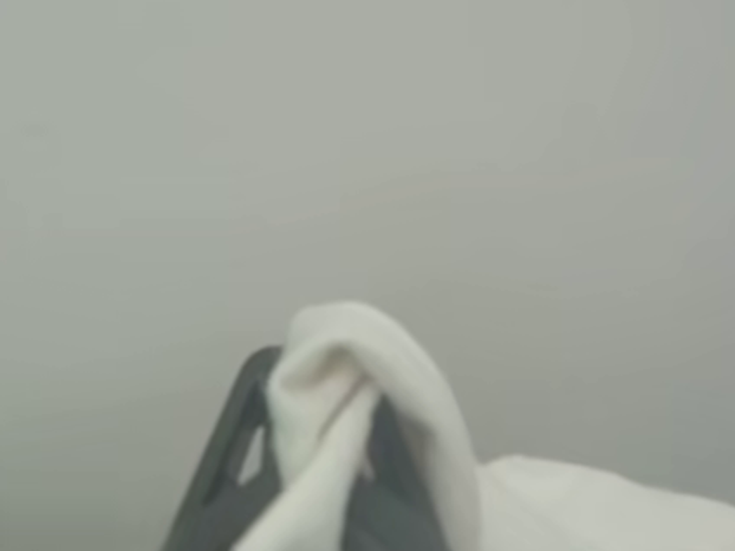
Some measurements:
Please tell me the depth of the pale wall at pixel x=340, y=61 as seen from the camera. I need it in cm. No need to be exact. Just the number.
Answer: 44
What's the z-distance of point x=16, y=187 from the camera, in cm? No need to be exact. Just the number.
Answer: 45
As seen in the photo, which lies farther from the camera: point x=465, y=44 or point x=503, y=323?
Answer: point x=503, y=323
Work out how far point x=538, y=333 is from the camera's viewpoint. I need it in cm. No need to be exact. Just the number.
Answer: 51
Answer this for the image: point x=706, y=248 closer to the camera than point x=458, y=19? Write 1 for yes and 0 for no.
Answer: 0
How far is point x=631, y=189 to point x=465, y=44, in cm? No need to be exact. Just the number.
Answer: 13
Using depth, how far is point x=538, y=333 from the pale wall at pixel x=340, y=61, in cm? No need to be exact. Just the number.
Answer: 20
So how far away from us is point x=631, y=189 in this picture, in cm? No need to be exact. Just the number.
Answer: 48
